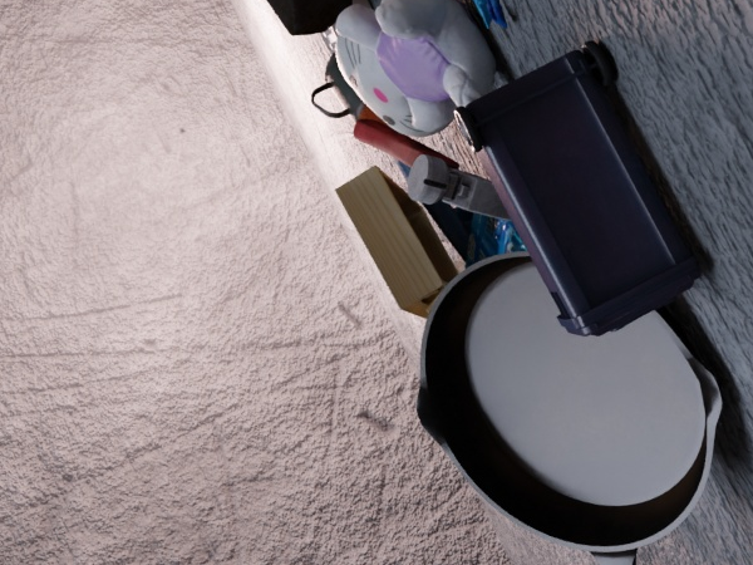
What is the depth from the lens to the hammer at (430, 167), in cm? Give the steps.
Edge pixels: (353, 134), (506, 219)
Actual span parallel to the image plane ≈ 15.6 cm
Span in pixels = √((506 - 353)² + (219 - 134)²) = 175 px
Focal length ≈ 1150 px
Depth = focal length × actual span / span in pixels = 1150 × 15.6 / 175 = 102.5 cm
